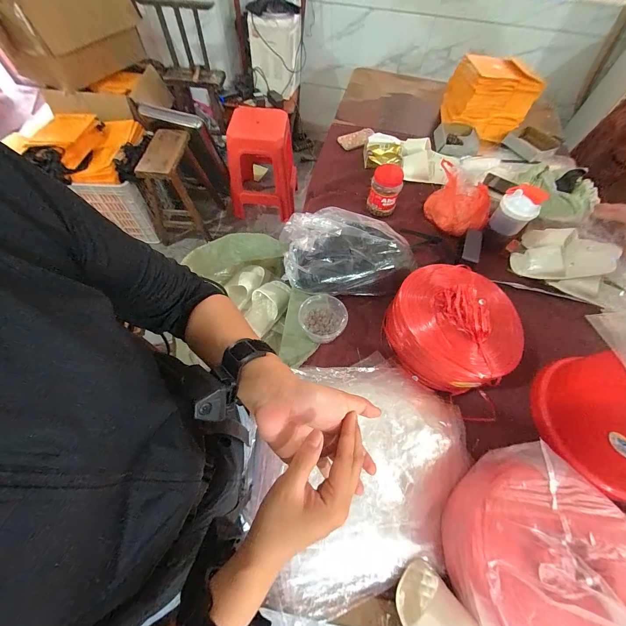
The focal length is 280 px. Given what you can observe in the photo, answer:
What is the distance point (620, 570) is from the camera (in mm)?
398

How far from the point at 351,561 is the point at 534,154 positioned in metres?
1.39

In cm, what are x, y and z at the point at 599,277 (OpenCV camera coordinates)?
(73.5, -9.2, 71.2)

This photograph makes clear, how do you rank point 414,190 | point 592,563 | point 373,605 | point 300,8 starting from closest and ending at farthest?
1. point 592,563
2. point 373,605
3. point 414,190
4. point 300,8

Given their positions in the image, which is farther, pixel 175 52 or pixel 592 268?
pixel 175 52

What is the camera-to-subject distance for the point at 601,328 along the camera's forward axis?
45.6cm

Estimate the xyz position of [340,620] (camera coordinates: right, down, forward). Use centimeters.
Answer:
(4.7, 52.1, 47.0)

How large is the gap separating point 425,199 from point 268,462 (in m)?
0.91

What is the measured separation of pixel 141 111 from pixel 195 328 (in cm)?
150.7

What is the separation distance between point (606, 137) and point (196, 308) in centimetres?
189.5

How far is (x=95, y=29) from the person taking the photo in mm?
1229

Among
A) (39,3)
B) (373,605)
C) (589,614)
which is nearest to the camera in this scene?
(589,614)

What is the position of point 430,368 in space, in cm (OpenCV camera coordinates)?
(25.4, 12.1, 59.9)

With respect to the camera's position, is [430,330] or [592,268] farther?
[592,268]

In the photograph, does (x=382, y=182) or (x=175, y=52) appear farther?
(x=175, y=52)

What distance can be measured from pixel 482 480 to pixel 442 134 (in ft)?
4.06

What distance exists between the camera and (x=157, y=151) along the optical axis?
3.953 ft

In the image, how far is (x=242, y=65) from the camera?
1.52 metres

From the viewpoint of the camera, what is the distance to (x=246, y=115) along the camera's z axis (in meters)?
1.36

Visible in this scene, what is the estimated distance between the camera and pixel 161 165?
1.18 metres

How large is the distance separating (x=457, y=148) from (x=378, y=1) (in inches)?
41.04

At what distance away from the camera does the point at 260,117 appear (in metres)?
1.34

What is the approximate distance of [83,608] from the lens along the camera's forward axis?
197 mm
